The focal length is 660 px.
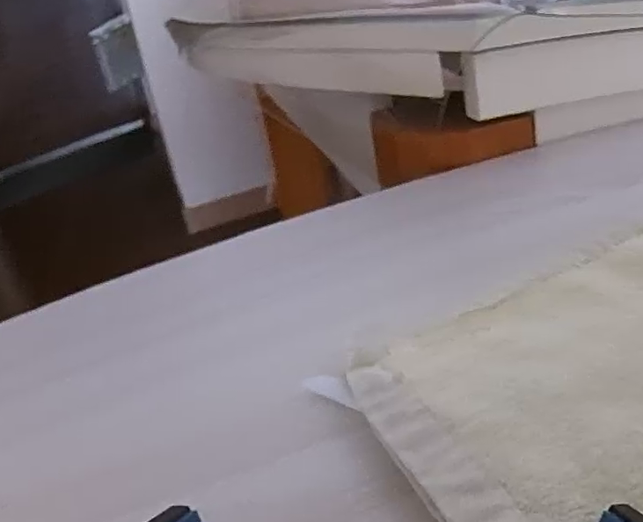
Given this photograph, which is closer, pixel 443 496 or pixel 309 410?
pixel 443 496

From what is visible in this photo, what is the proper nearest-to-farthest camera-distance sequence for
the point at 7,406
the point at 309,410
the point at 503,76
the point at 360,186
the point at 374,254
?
the point at 309,410 → the point at 7,406 → the point at 374,254 → the point at 503,76 → the point at 360,186

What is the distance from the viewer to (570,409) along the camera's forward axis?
17.5cm

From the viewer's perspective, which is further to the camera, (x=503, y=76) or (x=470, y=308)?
(x=503, y=76)

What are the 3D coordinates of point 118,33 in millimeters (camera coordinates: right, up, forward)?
(-845, 950, 2516)

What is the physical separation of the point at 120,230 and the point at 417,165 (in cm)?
193.2

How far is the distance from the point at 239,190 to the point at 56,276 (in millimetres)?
654

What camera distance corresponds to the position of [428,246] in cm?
31.2

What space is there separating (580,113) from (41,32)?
327.6cm

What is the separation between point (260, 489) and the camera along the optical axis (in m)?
0.197

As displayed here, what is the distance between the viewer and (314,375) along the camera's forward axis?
243mm

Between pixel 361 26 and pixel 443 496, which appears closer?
pixel 443 496

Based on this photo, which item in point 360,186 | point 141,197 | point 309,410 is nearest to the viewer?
point 309,410

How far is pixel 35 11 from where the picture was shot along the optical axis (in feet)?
9.760

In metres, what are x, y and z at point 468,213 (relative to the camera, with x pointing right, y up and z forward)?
(0.075, 0.026, 0.333)

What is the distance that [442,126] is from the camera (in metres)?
0.392

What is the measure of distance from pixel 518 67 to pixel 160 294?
0.773ft

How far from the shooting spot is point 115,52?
2602 mm

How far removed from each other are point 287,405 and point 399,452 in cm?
6.3

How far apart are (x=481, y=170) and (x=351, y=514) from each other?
0.252 m

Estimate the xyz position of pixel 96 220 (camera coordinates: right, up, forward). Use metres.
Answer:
(-0.836, 0.168, 2.345)

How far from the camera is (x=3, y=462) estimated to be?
0.236 metres

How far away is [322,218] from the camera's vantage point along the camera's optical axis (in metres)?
0.362
